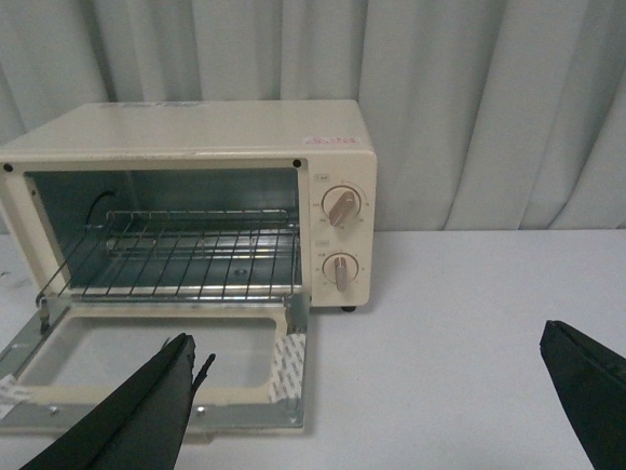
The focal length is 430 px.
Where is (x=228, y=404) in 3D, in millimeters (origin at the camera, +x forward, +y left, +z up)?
(355, 70, -141)

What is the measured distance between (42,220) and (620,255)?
0.73m

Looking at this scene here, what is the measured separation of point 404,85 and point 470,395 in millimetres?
348

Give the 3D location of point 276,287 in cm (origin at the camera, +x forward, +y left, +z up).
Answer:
(43.4, 3.6, -5.3)

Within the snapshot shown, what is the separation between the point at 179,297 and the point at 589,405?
1.328ft

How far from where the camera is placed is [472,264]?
59.6cm

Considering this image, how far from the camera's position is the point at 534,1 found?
453mm

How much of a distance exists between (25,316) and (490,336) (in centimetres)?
52.6

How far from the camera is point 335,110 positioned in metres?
0.49

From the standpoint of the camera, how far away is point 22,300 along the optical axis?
20.31 inches

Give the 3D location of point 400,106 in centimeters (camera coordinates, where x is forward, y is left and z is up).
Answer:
(52.2, -10.7, 15.6)

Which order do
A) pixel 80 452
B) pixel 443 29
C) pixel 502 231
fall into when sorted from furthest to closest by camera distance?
pixel 502 231 > pixel 443 29 > pixel 80 452

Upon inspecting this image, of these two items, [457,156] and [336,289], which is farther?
[457,156]

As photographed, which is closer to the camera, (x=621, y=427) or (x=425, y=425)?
(x=621, y=427)

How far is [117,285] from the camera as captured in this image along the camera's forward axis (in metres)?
0.48

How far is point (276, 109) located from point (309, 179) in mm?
157

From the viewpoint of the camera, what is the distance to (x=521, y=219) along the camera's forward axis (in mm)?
631

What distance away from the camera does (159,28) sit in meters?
0.49

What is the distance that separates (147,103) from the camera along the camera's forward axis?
532 millimetres

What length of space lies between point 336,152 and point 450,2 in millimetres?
241

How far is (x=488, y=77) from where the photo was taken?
499 mm

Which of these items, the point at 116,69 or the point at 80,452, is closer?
the point at 80,452

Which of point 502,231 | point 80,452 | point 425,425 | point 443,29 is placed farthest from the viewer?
point 502,231
